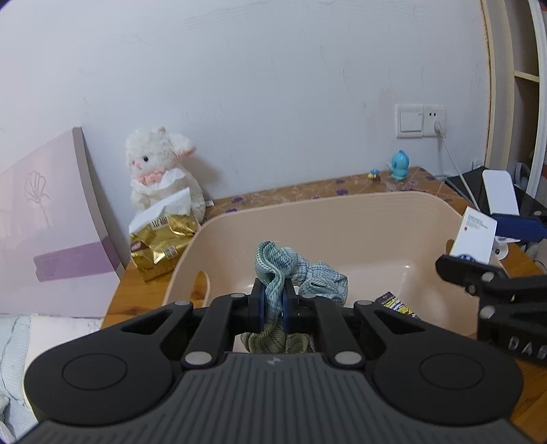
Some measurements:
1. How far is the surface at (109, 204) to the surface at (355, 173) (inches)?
The straight-line distance between the surface at (109, 204) and the surface at (355, 173) is 26 inches.
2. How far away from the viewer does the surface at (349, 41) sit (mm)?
From the viewpoint of this photo, the surface at (349, 41) is 439 millimetres away.
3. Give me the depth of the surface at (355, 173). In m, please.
Along the camera's viewing axis, the surface at (355, 173) is 0.61 metres out.
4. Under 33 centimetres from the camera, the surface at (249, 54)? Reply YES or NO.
NO
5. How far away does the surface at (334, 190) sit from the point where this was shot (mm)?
In this image, the depth of the surface at (334, 190) is roughly 555 millimetres.
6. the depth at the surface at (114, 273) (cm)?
The depth of the surface at (114, 273) is 56 centimetres.
